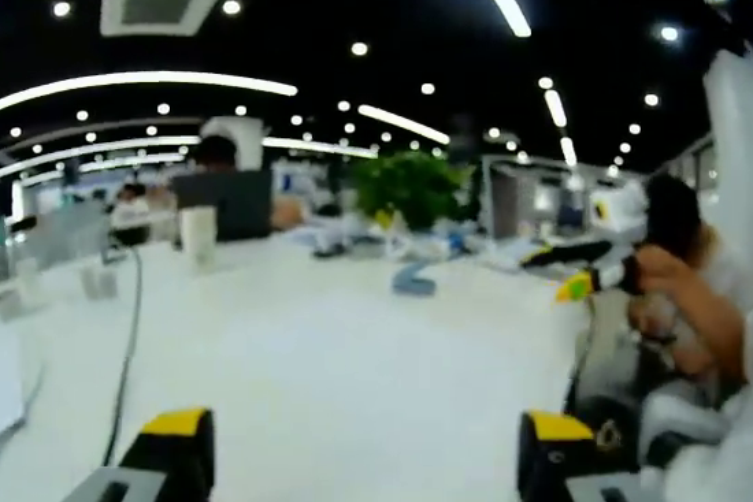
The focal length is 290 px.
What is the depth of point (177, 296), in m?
0.40
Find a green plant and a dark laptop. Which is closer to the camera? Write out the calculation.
Green plant: pixel (412, 183), depth ≈ 68.3 cm
Dark laptop: pixel (238, 194), depth ≈ 79.7 cm
Compare the depths: 68.3 < 79.7
Answer: green plant
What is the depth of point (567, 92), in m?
2.87
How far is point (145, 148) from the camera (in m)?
4.01
